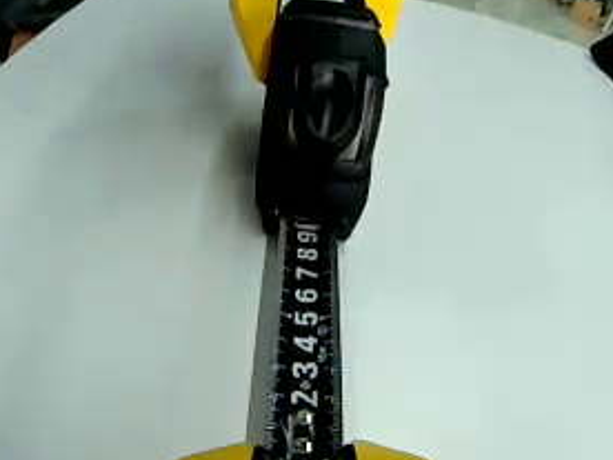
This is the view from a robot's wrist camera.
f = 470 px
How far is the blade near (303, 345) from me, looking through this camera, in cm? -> Close to 15.1 cm.
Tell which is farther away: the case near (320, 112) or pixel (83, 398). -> The case near (320, 112), it's more distant.
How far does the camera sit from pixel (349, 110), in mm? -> Pixel (349, 110) sits about 174 mm away.
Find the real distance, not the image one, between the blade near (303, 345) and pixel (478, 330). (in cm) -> Looks like 7.4 cm.
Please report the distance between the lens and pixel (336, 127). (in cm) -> Depth: 17.5 cm.
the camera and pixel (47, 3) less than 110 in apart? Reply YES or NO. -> YES
